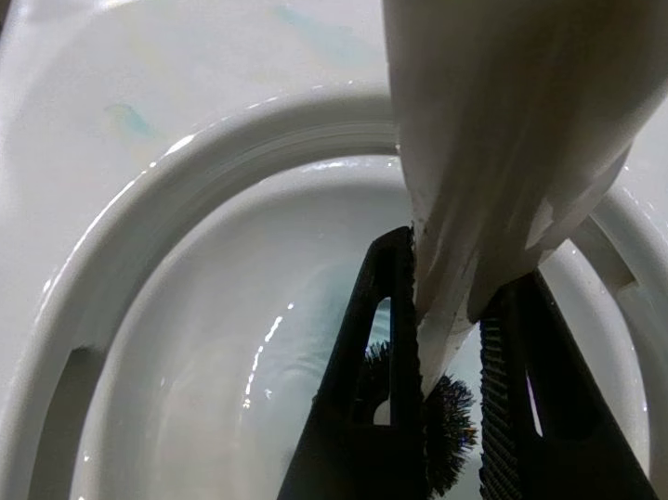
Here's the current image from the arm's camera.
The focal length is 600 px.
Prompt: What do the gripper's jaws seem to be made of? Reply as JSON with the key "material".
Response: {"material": "plastic"}

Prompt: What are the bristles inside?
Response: A round white bowl

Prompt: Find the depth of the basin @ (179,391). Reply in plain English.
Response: Roughly 34.8 cm from the viewpoint.

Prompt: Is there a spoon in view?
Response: No, there is no spoon in view.

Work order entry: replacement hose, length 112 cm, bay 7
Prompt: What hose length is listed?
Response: The listed hose length is 112 cm.

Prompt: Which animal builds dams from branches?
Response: The beaver

